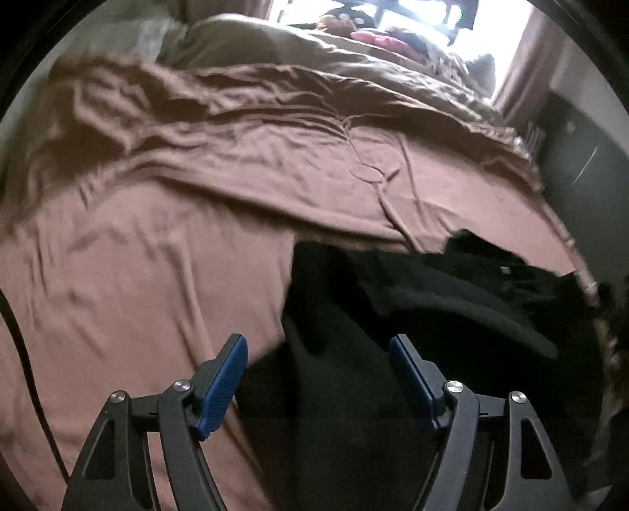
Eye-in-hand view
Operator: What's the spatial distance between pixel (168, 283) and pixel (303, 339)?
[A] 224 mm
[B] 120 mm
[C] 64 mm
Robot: B
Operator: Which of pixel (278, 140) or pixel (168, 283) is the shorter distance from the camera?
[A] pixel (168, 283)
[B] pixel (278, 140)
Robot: A
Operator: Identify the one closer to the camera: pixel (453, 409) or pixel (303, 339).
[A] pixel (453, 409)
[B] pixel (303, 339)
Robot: A
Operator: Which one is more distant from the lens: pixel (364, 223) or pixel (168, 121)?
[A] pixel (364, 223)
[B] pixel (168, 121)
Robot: B
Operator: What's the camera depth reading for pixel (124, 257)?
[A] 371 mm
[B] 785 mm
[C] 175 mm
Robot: C
